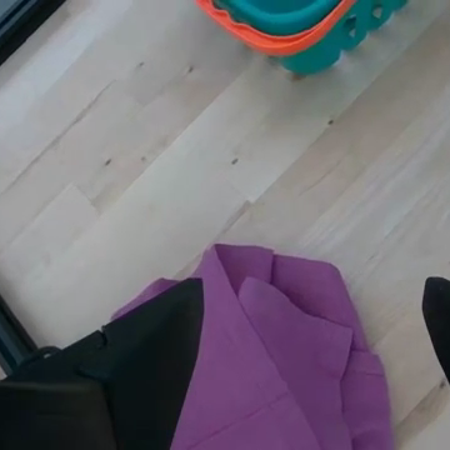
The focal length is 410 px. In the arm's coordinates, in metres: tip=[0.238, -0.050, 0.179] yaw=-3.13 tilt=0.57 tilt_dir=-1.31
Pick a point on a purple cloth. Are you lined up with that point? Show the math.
Purple cloth: at (276, 331)
Spot straight below the gripper: (334, 307)
Error right in the picture ≈ -0.033 m
Error up in the picture ≈ -0.016 m
Picture right, in the arm's axes = (cos(yaw), sin(yaw)) = (cos(-3.13), sin(-3.13)) = (-1.000, -0.012)
Picture up, in the arm's axes = (-sin(yaw), cos(yaw)) = (0.012, -1.000)
Move = error right * picture right + error up * picture up = -0.033 * (-1.000, -0.012) + (-0.016) * (0.012, -1.000) = (0.033, 0.016) m
New position = tip + move = (0.238, -0.050) + (0.033, 0.016) = (0.271, -0.034) m
Distance to move = sqrt(0.033^2 + 0.016^2) = 0.037 m
Lined up (within 0.02 m)? 0.037 >= 0.02, so no
